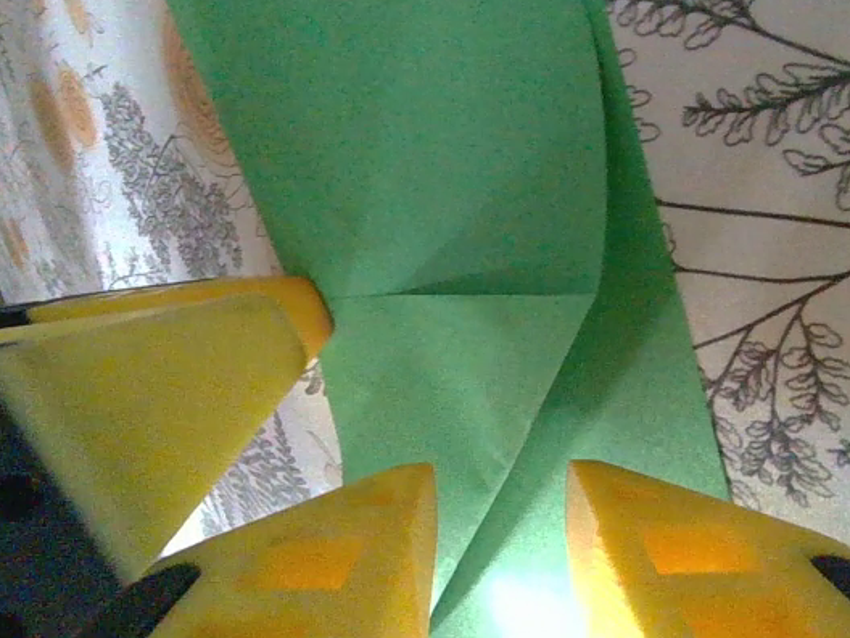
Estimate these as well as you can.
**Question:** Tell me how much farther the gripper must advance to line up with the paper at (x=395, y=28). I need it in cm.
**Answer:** Roughly 3.2 cm.

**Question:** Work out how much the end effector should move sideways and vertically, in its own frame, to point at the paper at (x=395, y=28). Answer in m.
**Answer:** 0.016 m to the left / 0.062 m up.

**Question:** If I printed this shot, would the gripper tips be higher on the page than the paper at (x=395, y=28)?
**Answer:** No.

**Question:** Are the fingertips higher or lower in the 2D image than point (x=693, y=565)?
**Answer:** Higher.

